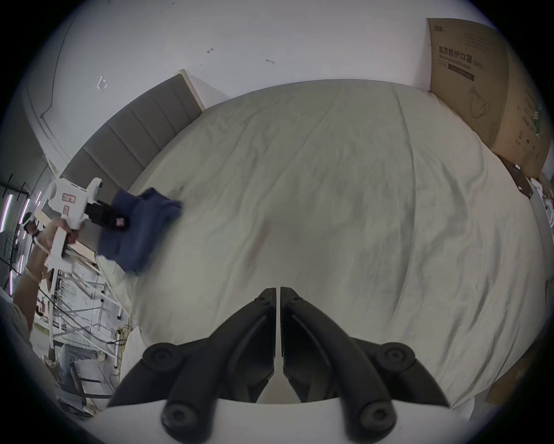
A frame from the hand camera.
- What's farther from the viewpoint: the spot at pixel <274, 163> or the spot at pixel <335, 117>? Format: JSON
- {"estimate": "spot at pixel <335, 117>"}
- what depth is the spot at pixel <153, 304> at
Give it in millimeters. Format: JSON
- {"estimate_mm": 208}
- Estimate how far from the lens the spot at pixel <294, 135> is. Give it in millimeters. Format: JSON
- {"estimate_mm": 344}
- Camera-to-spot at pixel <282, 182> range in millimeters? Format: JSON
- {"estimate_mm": 266}
